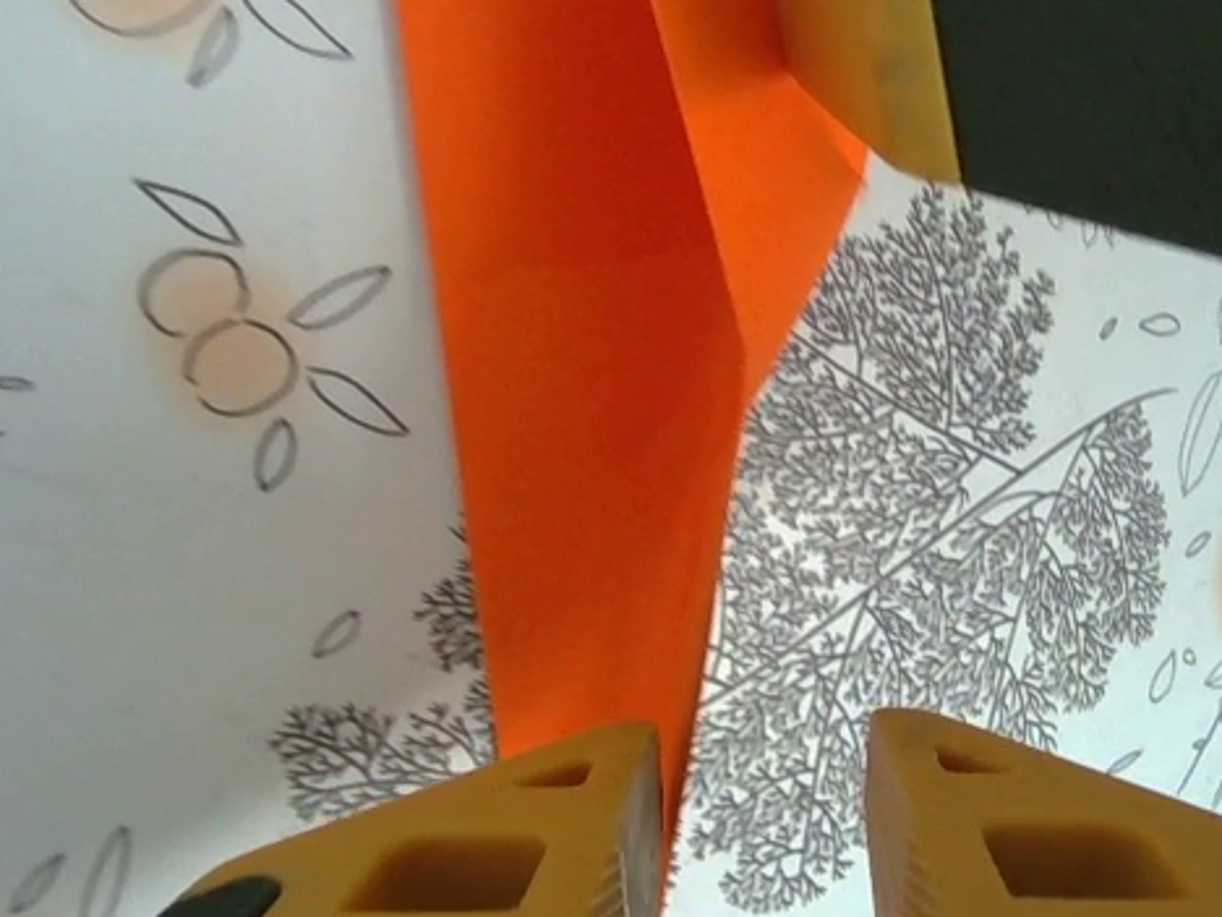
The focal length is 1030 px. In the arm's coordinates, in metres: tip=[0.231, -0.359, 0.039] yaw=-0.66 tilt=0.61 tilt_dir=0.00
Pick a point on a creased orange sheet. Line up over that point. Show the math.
Creased orange sheet: pixel (641, 192)
Where the gripper would land: (639, 664)
Offset right in the image ≈ 0.001 m
Offset up in the image ≈ 0.054 m
Image right, in the arm's axes = (cos(yaw), sin(yaw)) = (cos(-0.66), sin(-0.66)) = (0.790, -0.613)
Image up, in the arm's axes = (-sin(yaw), cos(yaw)) = (0.613, 0.790)
Move = offset right * image right + offset up * image up = 0.001 * (0.790, -0.613) + 0.054 * (0.613, 0.790) = (0.034, 0.042) m
New position = tip + move = (0.231, -0.359) + (0.034, 0.042) = (0.265, -0.317) m
Length of the move = sqrt(0.034^2 + 0.042^2) = 0.054 m
Already lined up (within 0.02 m)? 0.054 >= 0.02, so no
